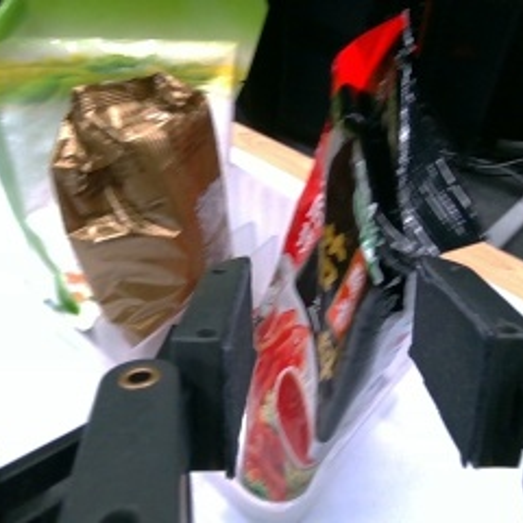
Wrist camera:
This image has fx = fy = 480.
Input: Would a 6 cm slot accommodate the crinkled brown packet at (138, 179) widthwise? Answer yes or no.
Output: no
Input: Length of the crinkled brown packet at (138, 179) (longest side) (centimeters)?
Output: 11.6
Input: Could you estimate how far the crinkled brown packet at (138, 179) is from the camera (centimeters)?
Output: 19.8
